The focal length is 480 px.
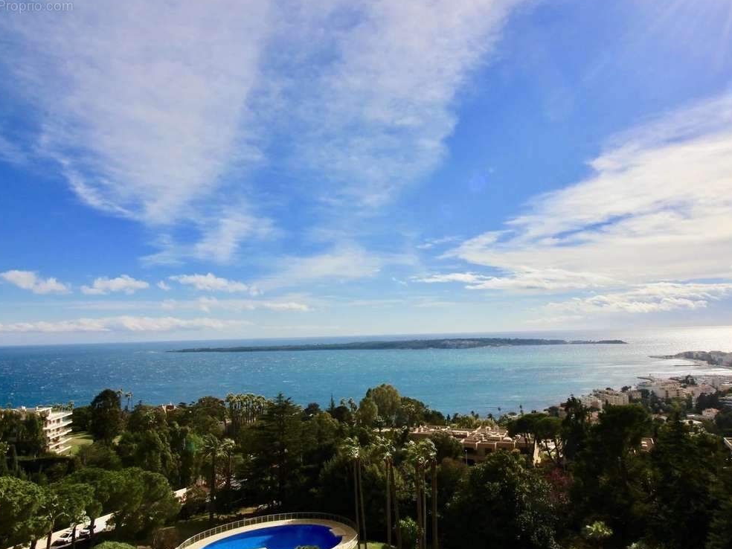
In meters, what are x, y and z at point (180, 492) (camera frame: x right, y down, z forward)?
(-16.68, 19.91, 44.34)

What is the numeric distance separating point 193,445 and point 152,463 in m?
7.38

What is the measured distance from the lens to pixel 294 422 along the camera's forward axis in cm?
4170

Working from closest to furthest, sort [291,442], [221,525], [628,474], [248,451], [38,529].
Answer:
[38,529], [628,474], [221,525], [291,442], [248,451]

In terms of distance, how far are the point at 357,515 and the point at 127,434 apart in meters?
30.5

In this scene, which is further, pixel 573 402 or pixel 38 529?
pixel 573 402

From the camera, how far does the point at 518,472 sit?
30719mm

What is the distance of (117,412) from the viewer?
6769 cm

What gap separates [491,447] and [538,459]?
6.50 meters

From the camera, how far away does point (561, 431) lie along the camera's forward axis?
4712 cm

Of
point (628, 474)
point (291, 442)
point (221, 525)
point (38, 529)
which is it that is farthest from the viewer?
point (291, 442)

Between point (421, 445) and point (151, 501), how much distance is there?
20.0 m

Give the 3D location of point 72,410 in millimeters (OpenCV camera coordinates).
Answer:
(-48215, 22714, 81970)

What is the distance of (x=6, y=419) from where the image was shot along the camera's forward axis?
60492mm

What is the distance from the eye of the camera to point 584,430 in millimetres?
40032

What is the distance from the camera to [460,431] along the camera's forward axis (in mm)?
63913

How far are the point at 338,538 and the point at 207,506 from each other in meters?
13.8

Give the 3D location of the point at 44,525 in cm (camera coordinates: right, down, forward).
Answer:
(-1518, 1198, 2355)

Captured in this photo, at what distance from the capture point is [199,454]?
157 feet

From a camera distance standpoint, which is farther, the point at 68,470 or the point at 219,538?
the point at 68,470

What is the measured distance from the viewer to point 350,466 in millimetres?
36118

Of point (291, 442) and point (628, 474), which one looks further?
point (291, 442)

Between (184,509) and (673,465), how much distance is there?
34.6 metres
